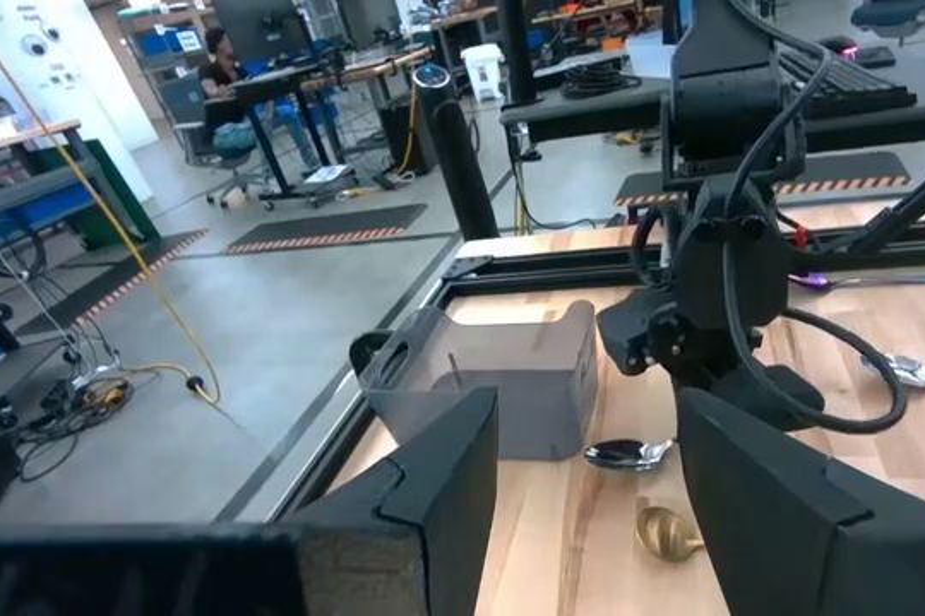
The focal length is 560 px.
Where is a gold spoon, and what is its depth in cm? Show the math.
Location: (668, 538)
Edges: (650, 551), (682, 519)
Size in the image = √((682 - 650)² + (551 - 519)²) = 45 px
Real size ≈ 3.2 cm
Distance = focal length · real size / size in the image = 560 · 3.2 / 45 = 39.8 cm
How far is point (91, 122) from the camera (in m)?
4.59
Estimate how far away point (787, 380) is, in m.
0.34
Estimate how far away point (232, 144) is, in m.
4.29
